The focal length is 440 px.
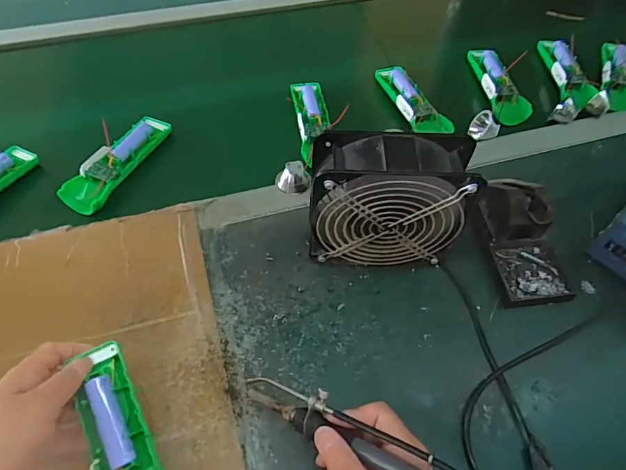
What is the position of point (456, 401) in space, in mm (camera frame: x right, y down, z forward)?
(130, 150, 400)

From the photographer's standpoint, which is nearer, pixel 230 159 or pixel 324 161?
pixel 324 161

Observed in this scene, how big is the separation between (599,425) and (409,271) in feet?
0.732

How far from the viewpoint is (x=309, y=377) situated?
40.9cm

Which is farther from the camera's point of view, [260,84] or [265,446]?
[260,84]

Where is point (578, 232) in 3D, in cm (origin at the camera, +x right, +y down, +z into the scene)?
(28.3, -0.3, 47.1)

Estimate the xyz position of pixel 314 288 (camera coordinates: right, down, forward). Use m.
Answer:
(0.002, 0.055, 0.456)

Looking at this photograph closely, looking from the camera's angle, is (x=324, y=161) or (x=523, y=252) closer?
(x=324, y=161)

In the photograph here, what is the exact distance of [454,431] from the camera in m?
0.384

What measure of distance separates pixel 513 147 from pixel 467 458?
0.352m

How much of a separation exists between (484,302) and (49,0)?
845 millimetres

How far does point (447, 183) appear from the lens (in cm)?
36.2

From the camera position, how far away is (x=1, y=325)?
0.417 m

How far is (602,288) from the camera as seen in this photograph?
0.435 metres

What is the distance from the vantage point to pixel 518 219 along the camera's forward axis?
42.9cm

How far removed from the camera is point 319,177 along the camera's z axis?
359 millimetres

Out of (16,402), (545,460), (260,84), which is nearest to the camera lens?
(16,402)

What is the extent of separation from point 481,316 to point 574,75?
0.339 metres

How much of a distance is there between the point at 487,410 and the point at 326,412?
0.157 m

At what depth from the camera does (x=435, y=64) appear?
78.6 cm

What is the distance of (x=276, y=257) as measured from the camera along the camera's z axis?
0.471m

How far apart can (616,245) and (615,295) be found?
48 mm

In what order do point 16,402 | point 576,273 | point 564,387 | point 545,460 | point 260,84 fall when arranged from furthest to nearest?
point 260,84
point 576,273
point 564,387
point 545,460
point 16,402
